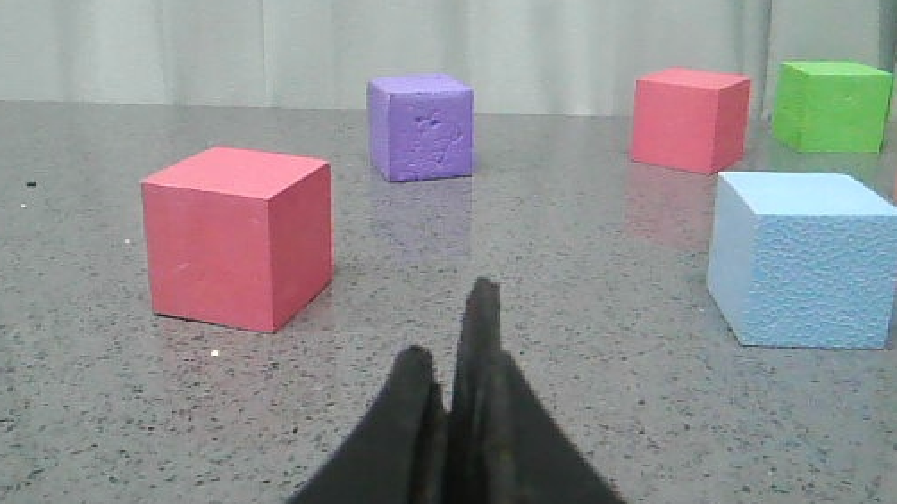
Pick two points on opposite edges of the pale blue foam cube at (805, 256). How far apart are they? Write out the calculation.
Real span ~ 7.7 cm
Edge pixels: (803, 345), (808, 173)
Apparent span = sqrt((808 - 803)**2 + (345 - 173)**2) = 172 px
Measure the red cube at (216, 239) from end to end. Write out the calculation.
Real span ~ 8.0 cm
Edge pixels: (147, 242), (331, 236)
Apparent span = sqrt((331 - 147)**2 + (242 - 236)**2) = 184 px
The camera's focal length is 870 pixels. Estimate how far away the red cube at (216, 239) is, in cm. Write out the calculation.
Depth = focal length * real span / apparent span = 870 * 8.0 / 184 = 37.8 cm
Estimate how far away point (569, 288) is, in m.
0.418
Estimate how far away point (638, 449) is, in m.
0.294
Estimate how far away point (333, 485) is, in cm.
8.3
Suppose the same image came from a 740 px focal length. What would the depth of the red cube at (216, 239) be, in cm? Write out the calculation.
Depth = focal length * real span / apparent span = 740 * 8.0 / 184 = 32.2 cm
